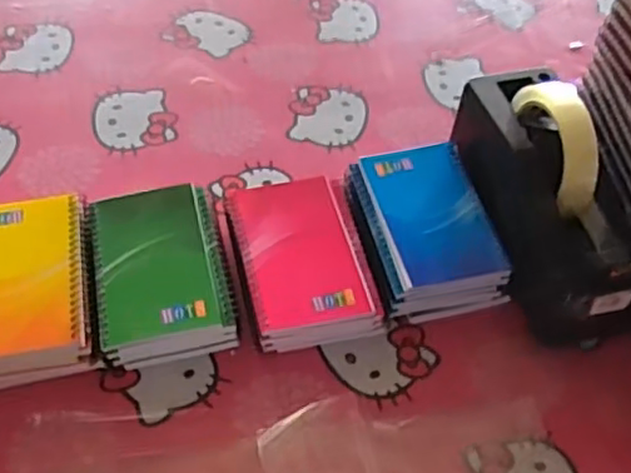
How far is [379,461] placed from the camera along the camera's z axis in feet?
1.54

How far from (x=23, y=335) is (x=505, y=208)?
0.36m

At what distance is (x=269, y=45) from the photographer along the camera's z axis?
0.73m

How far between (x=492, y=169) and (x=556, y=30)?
295 mm

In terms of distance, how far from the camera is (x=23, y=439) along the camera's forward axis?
472 millimetres

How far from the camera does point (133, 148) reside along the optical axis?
638 millimetres

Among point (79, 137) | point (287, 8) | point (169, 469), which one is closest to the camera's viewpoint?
point (169, 469)

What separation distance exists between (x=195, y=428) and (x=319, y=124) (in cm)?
30.8

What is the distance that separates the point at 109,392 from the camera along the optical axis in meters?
0.49

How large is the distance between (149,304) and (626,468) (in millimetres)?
339

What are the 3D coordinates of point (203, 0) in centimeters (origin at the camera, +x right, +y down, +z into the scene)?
(-12.1, -25.5, 77.9)

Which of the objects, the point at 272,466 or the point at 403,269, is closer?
the point at 272,466

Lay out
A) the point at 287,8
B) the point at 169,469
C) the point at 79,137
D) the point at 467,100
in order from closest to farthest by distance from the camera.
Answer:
the point at 169,469 → the point at 467,100 → the point at 79,137 → the point at 287,8

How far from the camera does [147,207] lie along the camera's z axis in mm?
556

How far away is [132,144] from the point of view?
2.101 ft

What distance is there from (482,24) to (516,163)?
0.30m

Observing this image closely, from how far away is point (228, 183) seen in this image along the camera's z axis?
61.6cm

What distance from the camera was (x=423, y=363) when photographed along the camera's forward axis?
52.1cm

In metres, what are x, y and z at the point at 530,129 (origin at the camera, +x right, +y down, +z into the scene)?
(0.160, -0.080, 0.540)

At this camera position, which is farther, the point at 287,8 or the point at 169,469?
the point at 287,8

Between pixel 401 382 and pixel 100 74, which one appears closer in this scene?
pixel 401 382

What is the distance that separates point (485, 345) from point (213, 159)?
0.28 metres

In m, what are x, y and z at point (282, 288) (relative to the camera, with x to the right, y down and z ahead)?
(-0.024, 0.037, 0.514)
